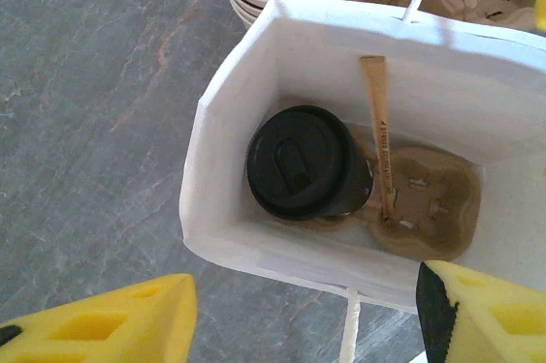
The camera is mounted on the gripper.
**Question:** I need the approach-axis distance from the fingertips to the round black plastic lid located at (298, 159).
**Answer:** 0.178 meters

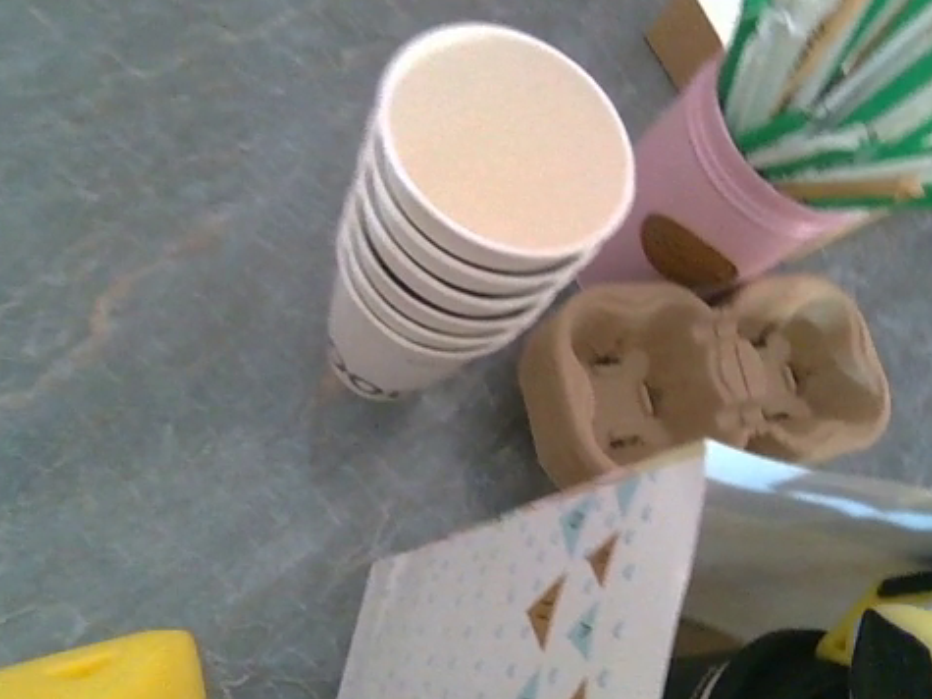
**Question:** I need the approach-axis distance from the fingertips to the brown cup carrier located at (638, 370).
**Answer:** 0.318 meters

